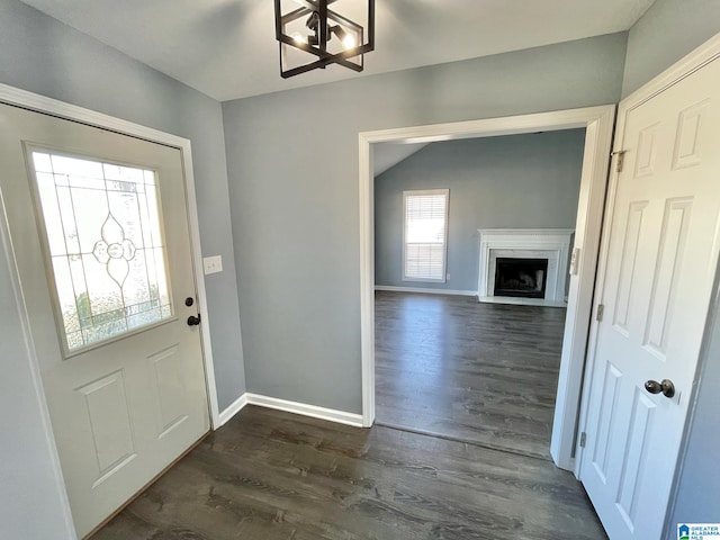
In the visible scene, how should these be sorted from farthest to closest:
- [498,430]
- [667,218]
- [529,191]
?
[529,191]
[498,430]
[667,218]

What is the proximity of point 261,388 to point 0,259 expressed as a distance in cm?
179

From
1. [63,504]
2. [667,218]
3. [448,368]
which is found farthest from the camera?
[448,368]

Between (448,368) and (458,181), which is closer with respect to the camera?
(448,368)

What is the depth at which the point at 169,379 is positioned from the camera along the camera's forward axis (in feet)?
5.93

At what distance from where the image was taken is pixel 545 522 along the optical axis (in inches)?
57.8

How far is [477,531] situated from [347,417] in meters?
1.05

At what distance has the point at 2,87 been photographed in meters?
1.08

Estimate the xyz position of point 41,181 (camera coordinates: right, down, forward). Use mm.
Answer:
(-1352, -374, 1215)

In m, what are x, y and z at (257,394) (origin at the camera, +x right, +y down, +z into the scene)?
(-0.88, 1.06, 2.45)

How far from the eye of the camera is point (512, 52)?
4.97 feet

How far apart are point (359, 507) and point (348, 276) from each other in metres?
1.33

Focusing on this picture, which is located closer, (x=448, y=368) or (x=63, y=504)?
(x=63, y=504)

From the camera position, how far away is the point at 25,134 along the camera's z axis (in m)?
1.16

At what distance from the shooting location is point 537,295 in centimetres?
527

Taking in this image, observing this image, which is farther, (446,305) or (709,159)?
(446,305)

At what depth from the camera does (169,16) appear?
1.23 meters

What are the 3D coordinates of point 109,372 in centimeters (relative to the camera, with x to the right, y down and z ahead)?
(-130, 54, 149)

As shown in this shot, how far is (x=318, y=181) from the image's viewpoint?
76.6 inches

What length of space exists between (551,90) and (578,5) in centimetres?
35

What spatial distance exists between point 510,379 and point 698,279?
2.16 meters

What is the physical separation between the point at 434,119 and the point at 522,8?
577mm

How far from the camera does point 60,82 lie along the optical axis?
1.26 m
